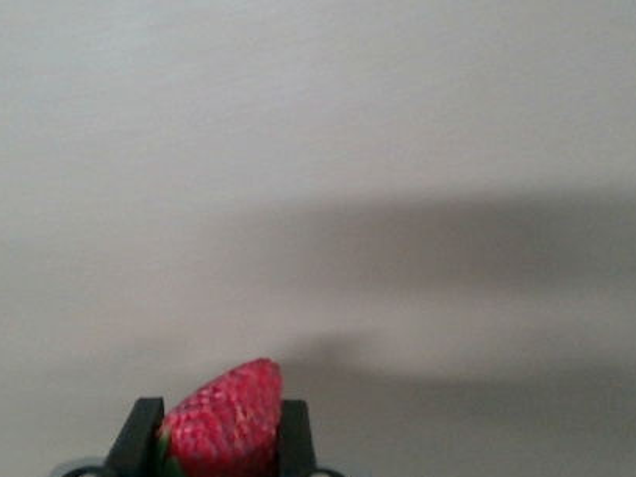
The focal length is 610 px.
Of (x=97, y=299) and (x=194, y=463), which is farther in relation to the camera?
(x=97, y=299)

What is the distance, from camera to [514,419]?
0.199 meters

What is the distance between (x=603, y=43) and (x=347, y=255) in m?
0.096

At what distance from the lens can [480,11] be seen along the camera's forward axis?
178 mm

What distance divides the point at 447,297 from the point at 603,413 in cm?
5.9

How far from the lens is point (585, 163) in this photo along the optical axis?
0.184 metres

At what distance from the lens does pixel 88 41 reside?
18.9 cm

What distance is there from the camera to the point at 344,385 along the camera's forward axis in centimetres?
20.2

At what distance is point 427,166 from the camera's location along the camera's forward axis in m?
0.187

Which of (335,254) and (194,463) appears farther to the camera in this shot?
(335,254)

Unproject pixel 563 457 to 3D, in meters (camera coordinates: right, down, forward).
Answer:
(0.077, 0.069, 0.200)

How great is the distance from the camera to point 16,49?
0.191 meters

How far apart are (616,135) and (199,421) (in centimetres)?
14.1

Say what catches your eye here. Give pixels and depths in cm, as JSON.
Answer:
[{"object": "strawberry", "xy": [222, 446], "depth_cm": 13.1}]

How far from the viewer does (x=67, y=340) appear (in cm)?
20.8

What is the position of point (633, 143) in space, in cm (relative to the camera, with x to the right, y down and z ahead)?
(9.1, -2.8, 18.1)

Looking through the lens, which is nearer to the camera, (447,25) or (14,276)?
(447,25)

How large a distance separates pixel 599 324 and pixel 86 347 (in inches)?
6.60
